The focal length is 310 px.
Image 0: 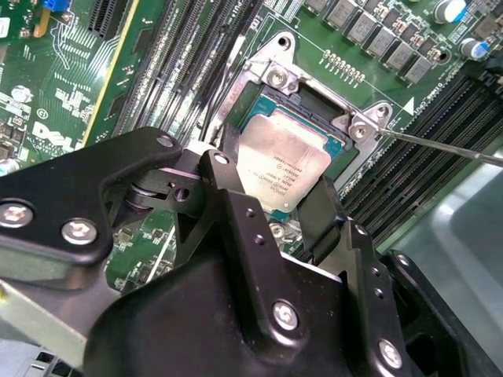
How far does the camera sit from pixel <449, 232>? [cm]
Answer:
approximately 16 cm
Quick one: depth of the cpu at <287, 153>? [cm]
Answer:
approximately 15 cm
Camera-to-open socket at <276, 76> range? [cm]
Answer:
approximately 14 cm
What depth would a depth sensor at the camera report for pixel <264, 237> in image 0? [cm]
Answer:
approximately 8 cm
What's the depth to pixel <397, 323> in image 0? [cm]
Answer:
approximately 8 cm
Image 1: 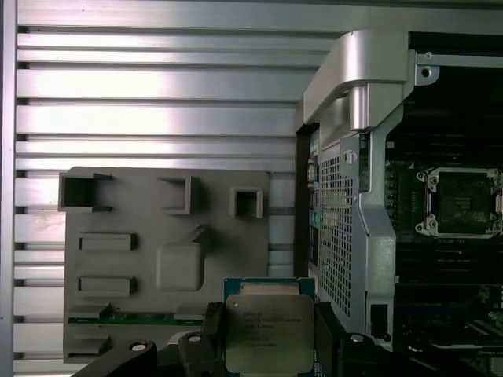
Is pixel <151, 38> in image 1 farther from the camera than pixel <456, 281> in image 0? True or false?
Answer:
true
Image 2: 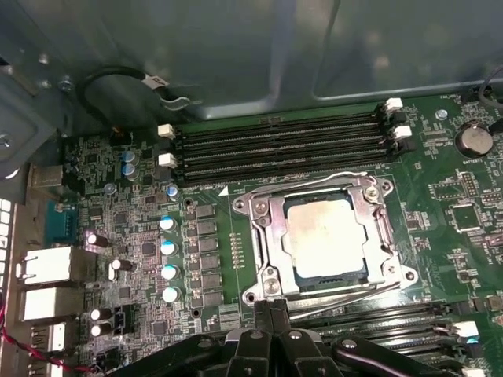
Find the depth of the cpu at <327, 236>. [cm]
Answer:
approximately 18 cm
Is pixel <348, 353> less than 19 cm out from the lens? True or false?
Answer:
true
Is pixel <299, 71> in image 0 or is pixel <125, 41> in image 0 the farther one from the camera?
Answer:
pixel <299, 71> in image 0
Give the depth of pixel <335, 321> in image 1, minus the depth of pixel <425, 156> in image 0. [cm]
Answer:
-2 cm
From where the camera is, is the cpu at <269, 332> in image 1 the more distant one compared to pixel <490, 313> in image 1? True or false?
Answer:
false
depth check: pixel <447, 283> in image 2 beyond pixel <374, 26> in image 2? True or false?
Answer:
true
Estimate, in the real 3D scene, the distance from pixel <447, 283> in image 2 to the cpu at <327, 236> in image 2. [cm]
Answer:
approximately 8 cm
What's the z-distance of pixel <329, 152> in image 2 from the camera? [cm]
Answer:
approximately 21 cm
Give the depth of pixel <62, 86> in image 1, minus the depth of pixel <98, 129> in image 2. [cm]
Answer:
13 cm
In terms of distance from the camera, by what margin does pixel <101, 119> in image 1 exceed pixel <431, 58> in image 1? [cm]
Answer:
approximately 16 cm
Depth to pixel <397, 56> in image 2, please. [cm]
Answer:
approximately 18 cm
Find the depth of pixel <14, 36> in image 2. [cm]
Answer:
approximately 13 cm
